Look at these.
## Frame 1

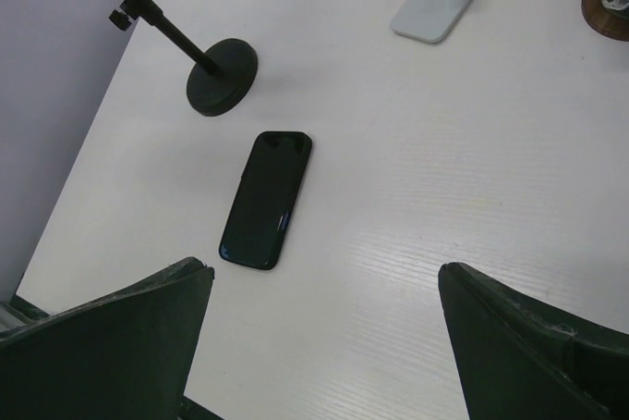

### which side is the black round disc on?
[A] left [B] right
[A]

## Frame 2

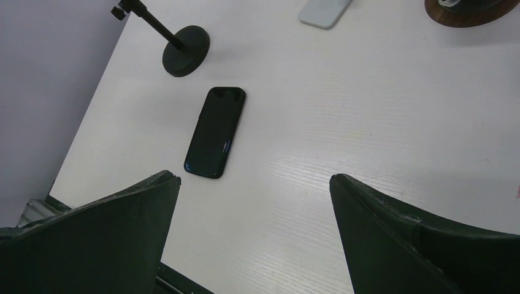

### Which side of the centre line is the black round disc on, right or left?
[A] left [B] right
[A]

